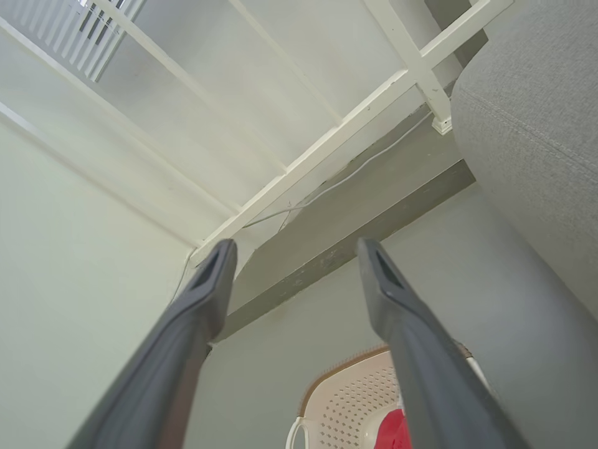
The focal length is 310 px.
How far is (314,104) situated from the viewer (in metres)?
0.942

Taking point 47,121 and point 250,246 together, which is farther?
point 250,246

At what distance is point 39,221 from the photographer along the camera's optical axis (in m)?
0.780

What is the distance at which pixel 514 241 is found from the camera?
0.551m

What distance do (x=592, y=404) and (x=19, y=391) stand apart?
1217 millimetres

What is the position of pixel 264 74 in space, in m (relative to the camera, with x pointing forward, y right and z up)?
(0.891, -0.102, 0.443)

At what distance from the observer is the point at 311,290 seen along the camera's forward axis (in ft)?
2.872

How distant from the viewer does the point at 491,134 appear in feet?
1.096

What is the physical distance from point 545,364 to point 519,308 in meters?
0.090

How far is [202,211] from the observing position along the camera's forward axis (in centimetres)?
102.8

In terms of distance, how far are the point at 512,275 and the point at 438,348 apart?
0.559 m

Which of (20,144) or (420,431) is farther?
(20,144)

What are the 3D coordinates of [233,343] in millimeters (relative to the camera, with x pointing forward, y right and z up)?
(999, -217, -394)

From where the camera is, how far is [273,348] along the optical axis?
84.7 cm

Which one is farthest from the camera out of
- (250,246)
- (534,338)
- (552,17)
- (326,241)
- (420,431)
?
(250,246)

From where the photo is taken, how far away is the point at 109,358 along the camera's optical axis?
2.950 ft

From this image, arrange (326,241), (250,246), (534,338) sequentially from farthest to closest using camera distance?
(250,246)
(326,241)
(534,338)

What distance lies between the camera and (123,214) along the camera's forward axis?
0.895m

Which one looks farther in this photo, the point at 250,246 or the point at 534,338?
the point at 250,246

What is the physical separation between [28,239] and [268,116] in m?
0.763

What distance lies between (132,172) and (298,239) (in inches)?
21.52

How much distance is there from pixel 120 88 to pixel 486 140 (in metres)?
0.987

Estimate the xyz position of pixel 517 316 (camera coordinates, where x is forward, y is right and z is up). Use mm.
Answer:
(478, 338, -142)
